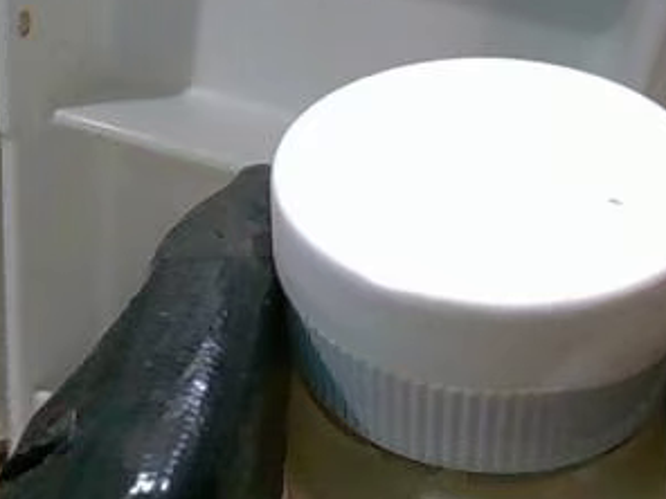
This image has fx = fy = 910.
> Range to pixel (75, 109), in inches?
21.4
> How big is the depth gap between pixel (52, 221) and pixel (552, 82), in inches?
19.7
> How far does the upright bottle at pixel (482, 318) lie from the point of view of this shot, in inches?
2.4
